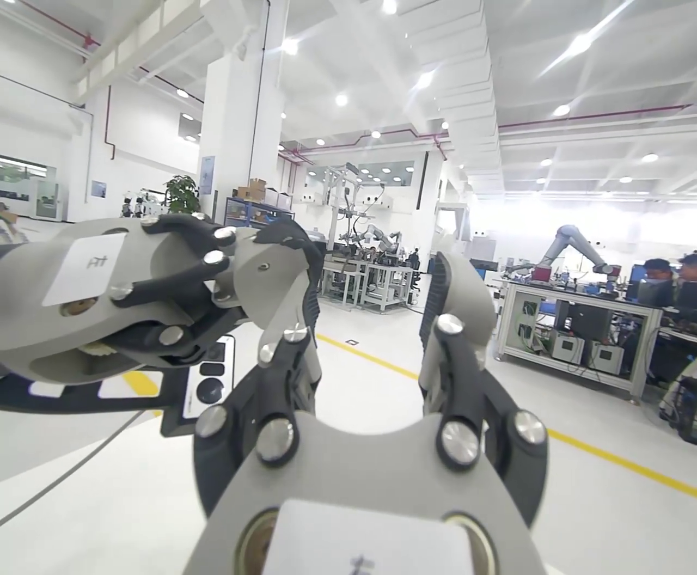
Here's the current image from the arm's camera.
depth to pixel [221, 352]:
0.19 metres
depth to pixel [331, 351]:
2.43 metres
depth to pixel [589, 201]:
7.23 metres
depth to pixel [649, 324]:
2.24 metres
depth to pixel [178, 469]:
0.37 metres
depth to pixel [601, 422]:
1.90 metres
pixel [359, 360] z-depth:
2.32 metres
